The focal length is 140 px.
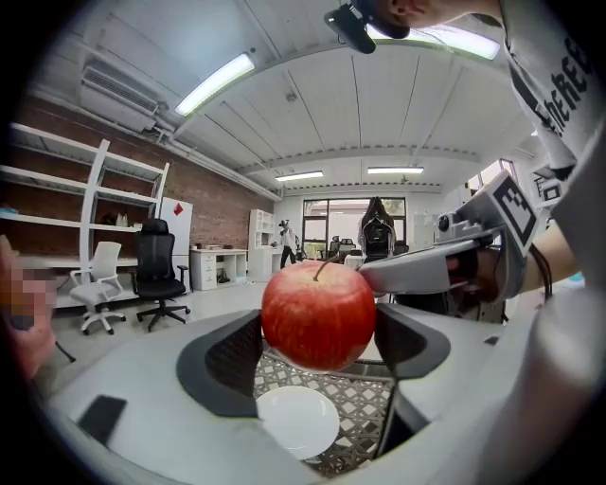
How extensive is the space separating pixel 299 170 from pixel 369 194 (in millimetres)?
2148

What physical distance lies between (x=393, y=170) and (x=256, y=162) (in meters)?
2.886

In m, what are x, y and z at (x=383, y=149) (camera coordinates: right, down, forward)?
(1.271, -1.625, 2.145)

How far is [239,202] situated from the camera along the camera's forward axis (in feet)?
10.782

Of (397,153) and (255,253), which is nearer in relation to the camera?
(397,153)

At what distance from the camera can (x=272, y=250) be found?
3573 millimetres

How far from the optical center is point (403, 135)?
175.4 cm

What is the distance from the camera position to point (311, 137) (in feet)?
6.906

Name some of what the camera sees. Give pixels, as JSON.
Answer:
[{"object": "white plate", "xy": [297, 422]}]

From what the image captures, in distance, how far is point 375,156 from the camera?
2.226m

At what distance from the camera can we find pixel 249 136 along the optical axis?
200.6 centimetres

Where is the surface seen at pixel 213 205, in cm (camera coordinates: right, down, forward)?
(-210.2, -73.0, 261.8)

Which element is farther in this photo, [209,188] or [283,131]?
[209,188]

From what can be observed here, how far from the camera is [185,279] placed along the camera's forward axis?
167.5cm

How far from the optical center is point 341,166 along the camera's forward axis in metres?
2.987

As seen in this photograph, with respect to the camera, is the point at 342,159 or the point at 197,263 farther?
the point at 342,159

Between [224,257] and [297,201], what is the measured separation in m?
2.657

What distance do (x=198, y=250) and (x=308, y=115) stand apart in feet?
9.017
